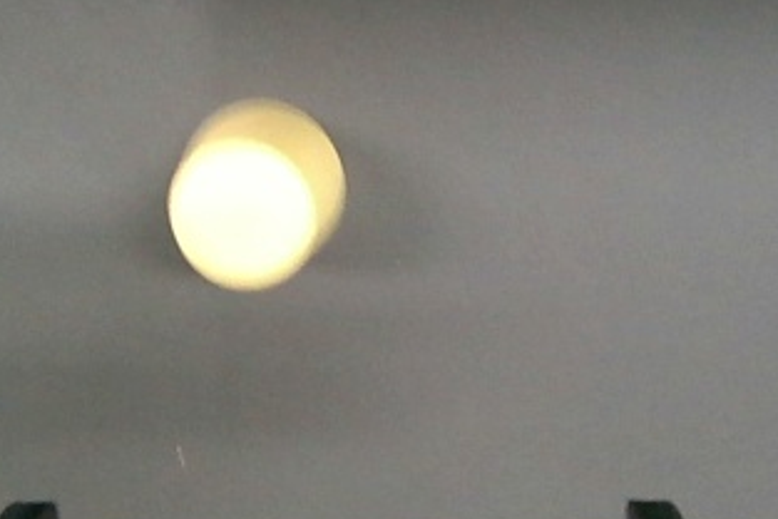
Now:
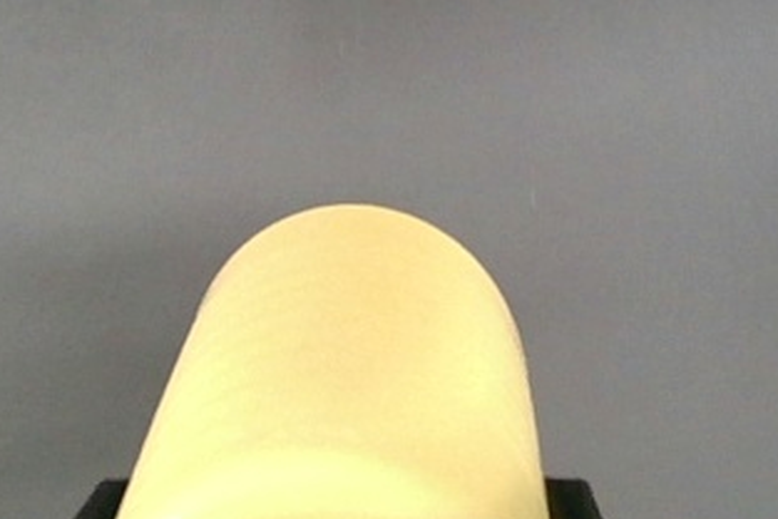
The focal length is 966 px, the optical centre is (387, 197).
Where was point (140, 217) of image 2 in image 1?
[33, 233]
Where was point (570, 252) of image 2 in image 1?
[429, 327]
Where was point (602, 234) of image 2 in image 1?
[461, 315]
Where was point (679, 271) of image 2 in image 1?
[526, 360]
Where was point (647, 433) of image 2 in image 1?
[476, 505]
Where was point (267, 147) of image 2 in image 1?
[164, 187]
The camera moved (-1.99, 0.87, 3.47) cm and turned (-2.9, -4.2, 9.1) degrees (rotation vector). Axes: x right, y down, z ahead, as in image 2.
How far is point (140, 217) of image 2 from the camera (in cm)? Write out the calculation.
Same point in image 1: (33, 233)
Lens distortion: small
Corrected for the turn = (33, 233) rotated by (2.9, 4.2, -9.1) degrees = (118, 233)
Parallax in x = 118 - 140 = -22 px
Pixels from centre = 118 - 387 = -269 px
Depth = (focal length * move right - pixels from centre * move ahead) / parallax = (966 * (-1.99) - (-269) * 3.47) / (-22) = (-1922.34 - (-933.43)) / (-22) = -988.91 / (-22) = 45.0 cm
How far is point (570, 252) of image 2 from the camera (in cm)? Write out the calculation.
Same point in image 1: (429, 327)
Lens distortion: small
Corrected for the turn = (429, 327) rotated by (2.9, 4.2, -9.1) degrees = (516, 264)
Parallax in x = 516 - 570 = -54 px
Pixels from centre = 516 - 387 = 129 px
Depth = (focal length * move right - pixels from centre * move ahead) / parallax = (966 * (-1.99) - 129 * 3.47) / (-54) = (-1922.34 - 447.63) / (-54) = -2369.97 / (-54) = 43.9 cm
